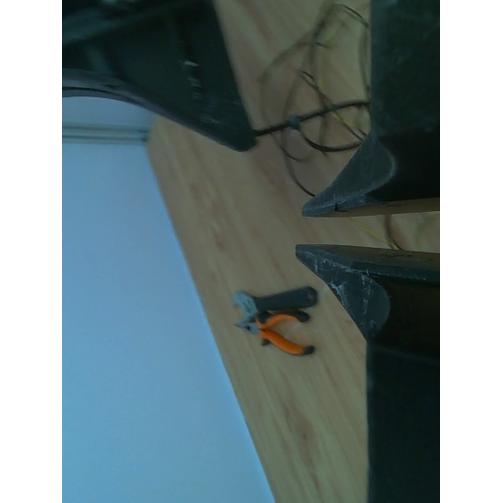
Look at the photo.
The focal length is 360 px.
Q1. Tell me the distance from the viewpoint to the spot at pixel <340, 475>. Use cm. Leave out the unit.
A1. 43.5

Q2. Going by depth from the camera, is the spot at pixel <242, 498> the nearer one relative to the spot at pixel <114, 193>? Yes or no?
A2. yes

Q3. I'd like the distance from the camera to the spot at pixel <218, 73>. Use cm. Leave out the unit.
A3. 18.9

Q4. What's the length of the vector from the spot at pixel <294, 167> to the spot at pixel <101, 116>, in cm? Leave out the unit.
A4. 59.6

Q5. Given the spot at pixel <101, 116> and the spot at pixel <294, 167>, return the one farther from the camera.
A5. spot at pixel <101, 116>

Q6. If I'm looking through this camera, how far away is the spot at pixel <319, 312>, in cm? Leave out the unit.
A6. 42.4

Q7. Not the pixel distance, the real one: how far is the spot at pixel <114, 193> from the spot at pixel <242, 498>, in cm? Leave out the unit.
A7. 62.4

